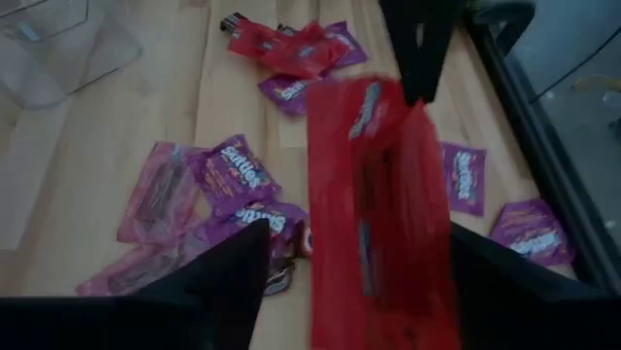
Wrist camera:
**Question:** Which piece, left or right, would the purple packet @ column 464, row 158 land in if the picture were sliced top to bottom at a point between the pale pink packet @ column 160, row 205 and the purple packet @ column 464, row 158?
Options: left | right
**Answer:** right

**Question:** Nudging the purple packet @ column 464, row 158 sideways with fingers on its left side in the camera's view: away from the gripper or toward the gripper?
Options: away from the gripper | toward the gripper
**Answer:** away from the gripper

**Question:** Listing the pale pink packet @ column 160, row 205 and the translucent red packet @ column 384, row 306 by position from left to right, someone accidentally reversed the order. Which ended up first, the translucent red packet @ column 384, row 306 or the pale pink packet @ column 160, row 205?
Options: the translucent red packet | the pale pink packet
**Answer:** the translucent red packet

